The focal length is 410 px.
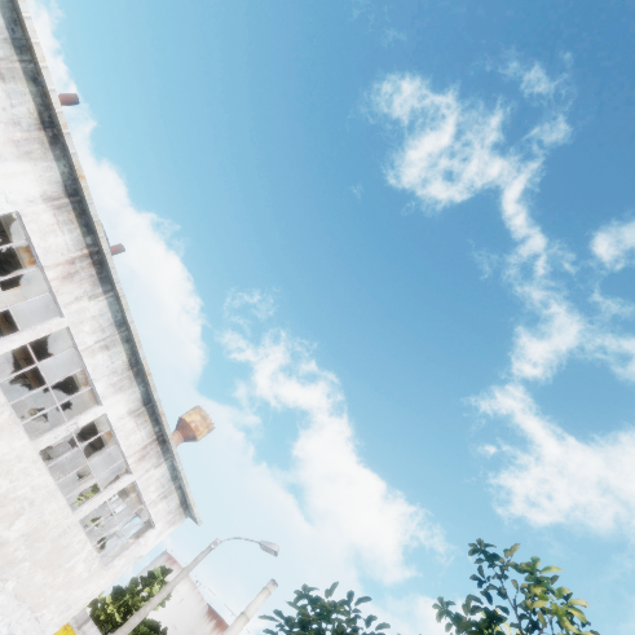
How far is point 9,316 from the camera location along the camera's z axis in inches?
1066

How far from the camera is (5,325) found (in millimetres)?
26428

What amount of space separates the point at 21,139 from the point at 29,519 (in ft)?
44.0

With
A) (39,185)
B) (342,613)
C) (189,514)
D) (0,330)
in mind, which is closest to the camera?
(342,613)

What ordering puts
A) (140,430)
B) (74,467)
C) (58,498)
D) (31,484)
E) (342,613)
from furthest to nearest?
(74,467) → (140,430) → (58,498) → (31,484) → (342,613)

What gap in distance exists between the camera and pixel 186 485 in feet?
68.1

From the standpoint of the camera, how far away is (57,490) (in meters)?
16.0

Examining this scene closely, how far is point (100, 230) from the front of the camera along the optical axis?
561 inches

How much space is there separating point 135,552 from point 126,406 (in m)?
8.19

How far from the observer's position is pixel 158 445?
1921 centimetres

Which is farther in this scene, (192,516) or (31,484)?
(192,516)

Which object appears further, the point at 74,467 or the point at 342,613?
the point at 74,467

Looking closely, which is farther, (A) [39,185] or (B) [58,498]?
(B) [58,498]

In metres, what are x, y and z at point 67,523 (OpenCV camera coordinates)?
(-10.26, 8.45, 16.66)

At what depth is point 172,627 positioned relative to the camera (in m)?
65.8

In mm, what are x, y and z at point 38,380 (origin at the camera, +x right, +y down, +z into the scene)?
(-21586, 4944, 31642)

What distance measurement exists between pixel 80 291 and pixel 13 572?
36.5ft

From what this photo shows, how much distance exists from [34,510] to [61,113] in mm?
14075

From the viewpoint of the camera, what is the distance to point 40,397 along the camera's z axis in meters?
29.2

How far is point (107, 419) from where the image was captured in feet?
55.8

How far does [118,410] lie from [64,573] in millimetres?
7347

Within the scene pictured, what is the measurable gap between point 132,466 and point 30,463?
4.32 metres

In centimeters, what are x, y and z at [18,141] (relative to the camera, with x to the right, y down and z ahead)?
(-877, -512, 1223)
